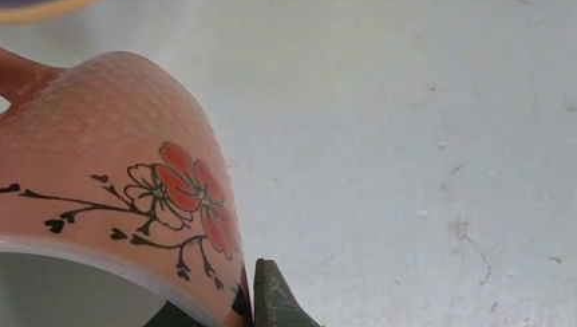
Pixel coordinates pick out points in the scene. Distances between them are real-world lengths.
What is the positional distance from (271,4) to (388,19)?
0.155 feet

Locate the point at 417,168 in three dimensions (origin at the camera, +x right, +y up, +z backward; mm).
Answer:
(56, -2, -258)

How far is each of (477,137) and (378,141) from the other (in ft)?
0.15

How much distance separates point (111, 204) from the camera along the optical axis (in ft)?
0.33

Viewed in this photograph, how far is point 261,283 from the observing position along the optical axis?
0.12 metres

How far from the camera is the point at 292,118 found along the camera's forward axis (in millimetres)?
240

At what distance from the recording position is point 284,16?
8.88 inches

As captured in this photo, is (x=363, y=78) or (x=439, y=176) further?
(x=439, y=176)

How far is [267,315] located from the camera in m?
0.10

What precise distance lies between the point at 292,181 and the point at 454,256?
0.09 m

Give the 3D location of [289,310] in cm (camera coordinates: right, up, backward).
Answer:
(0.0, -2.7, -10.4)

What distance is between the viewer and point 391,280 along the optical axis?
0.28 metres

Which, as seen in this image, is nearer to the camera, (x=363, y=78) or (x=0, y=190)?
(x=0, y=190)

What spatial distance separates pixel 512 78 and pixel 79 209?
0.21 metres

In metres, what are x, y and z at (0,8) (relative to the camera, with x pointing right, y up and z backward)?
(-0.052, 0.028, -0.102)

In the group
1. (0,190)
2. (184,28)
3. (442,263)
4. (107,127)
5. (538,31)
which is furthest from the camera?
(442,263)

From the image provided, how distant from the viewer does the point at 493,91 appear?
25.2 cm

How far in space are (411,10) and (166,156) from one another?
148 mm

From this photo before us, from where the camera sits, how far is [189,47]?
0.22 m

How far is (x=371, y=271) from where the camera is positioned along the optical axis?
0.895ft

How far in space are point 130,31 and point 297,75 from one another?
0.220ft

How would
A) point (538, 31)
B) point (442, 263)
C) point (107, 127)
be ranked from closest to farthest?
point (107, 127), point (538, 31), point (442, 263)

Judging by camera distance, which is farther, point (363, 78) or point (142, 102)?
point (363, 78)
